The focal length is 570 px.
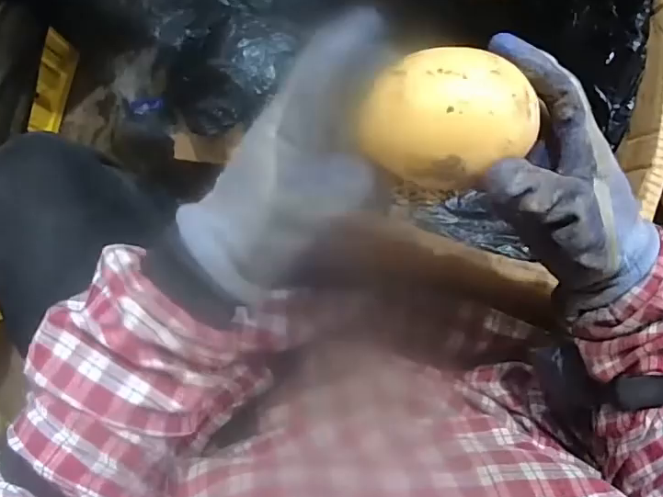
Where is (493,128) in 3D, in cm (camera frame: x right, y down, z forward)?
(7.8, -5.9, 26.4)

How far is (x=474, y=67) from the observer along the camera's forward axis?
0.849ft

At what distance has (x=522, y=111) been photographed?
0.881 feet

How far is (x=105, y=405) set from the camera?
0.853ft

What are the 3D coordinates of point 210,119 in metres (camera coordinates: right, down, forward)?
(-0.089, -0.096, 0.407)

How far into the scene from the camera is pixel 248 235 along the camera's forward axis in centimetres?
26.5

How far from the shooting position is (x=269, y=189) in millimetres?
265

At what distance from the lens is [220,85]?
1.299ft

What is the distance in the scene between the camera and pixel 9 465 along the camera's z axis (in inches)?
10.19

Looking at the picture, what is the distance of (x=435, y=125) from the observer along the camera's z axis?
25.8 cm

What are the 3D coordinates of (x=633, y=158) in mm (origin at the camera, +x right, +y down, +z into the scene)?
(270, -81, 453)

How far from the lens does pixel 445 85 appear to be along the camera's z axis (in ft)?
0.84
